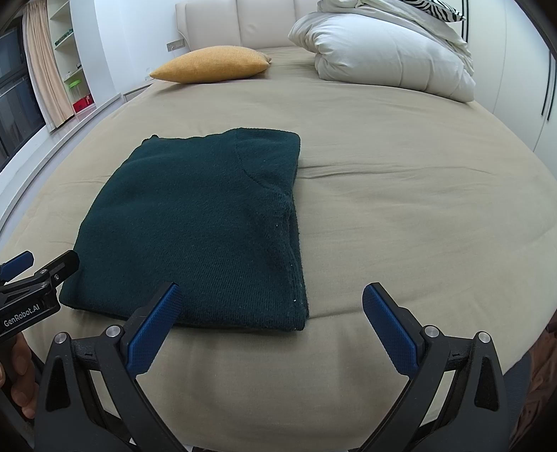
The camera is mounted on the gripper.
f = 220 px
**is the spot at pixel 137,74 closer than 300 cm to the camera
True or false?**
True

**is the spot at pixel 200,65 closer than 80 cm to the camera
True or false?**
True

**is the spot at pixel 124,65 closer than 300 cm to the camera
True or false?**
True

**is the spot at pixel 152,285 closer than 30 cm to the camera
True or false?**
True

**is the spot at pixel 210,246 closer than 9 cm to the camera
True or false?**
False

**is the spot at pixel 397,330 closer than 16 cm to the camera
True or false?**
True

